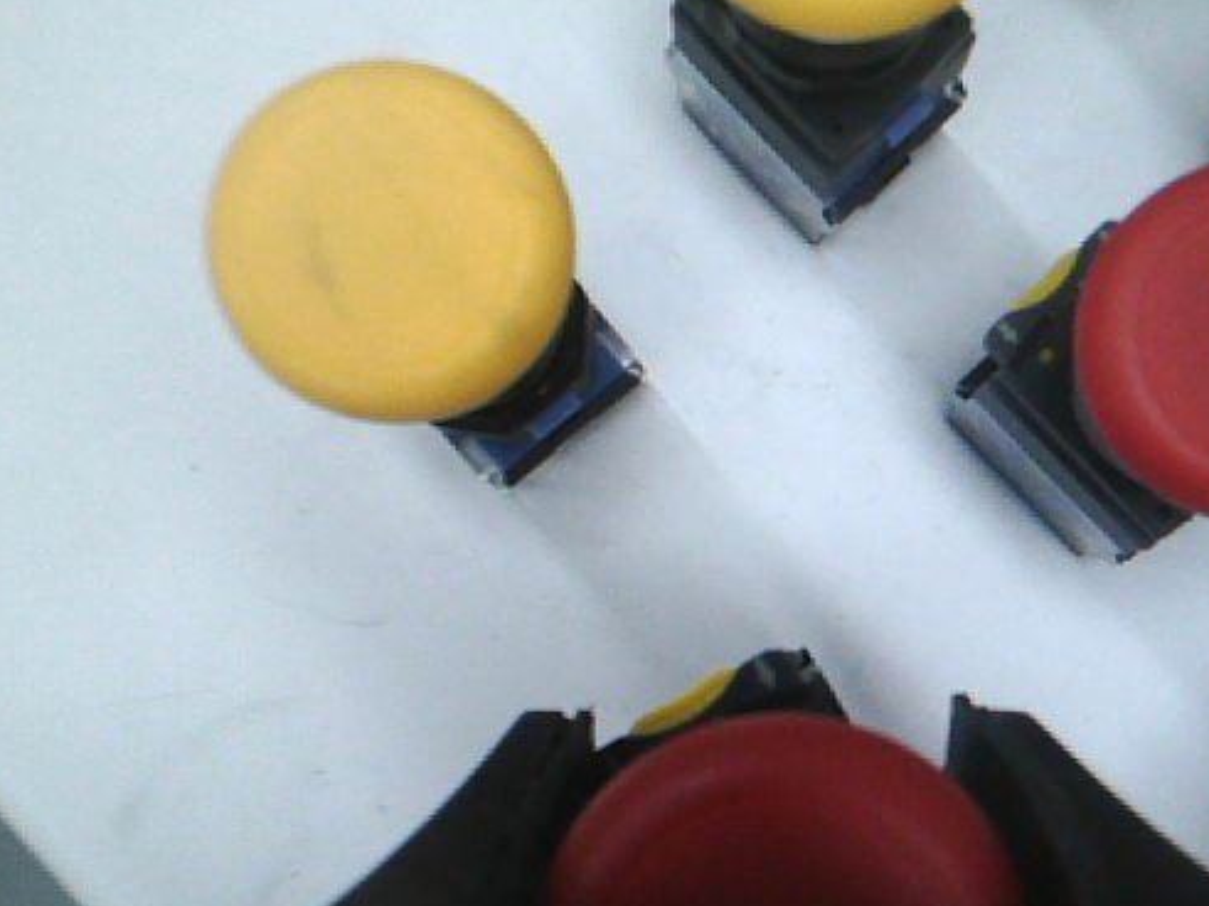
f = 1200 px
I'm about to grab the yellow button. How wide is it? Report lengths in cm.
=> 3.8
